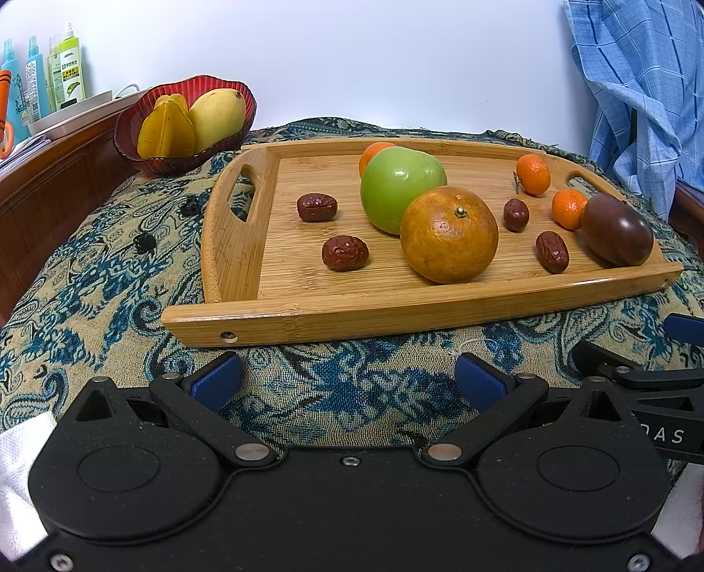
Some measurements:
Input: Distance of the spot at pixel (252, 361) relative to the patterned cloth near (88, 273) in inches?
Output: 7.4
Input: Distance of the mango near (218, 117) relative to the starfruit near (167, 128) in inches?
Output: 2.7
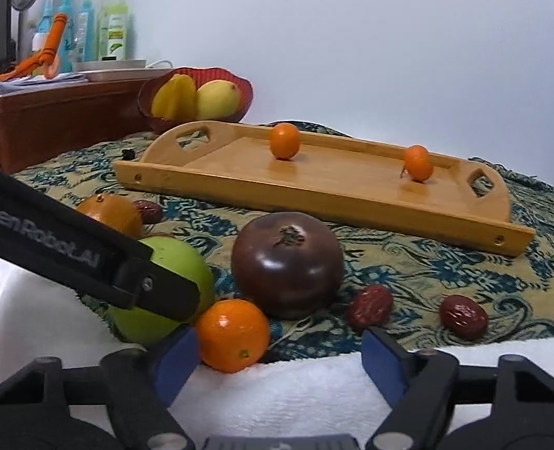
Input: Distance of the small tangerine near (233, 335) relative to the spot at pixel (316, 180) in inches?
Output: 9.9
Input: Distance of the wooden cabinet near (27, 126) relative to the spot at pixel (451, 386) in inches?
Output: 25.7
